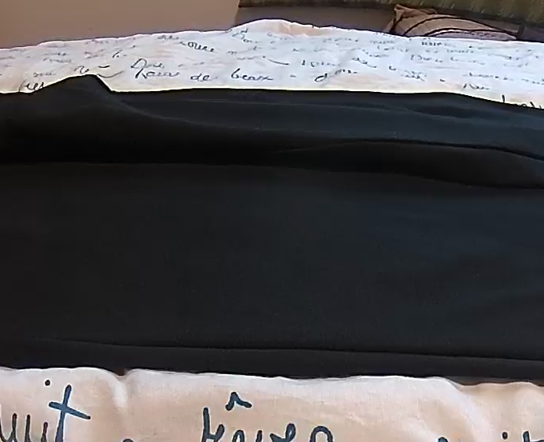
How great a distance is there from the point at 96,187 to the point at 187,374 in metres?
0.144

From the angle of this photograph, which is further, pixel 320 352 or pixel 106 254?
pixel 106 254

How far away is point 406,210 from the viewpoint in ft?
0.894

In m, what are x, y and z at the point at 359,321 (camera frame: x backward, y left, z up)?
(-0.210, -0.032, -0.036)

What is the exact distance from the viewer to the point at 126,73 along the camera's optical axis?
558 millimetres

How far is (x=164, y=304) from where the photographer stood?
0.718ft

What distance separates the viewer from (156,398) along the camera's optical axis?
176mm

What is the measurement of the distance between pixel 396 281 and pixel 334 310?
0.102 feet

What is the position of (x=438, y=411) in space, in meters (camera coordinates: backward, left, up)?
(-0.172, -0.052, -0.058)

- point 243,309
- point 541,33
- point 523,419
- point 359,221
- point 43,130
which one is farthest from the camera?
point 541,33

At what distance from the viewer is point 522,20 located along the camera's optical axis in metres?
1.513

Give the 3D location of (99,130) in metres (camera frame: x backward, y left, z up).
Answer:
(-0.326, 0.097, 0.054)

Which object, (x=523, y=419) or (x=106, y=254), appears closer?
(x=523, y=419)

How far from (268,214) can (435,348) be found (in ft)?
0.339

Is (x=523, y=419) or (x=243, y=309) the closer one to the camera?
(x=523, y=419)

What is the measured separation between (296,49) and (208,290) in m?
0.491

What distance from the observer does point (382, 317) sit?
21.1 centimetres

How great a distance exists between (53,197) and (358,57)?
1.401 ft

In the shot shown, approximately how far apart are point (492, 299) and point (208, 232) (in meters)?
0.122

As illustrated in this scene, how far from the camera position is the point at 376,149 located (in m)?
0.309

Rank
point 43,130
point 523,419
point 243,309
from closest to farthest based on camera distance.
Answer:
1. point 523,419
2. point 243,309
3. point 43,130

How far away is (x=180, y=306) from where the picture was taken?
218 mm

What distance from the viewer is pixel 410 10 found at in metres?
1.443
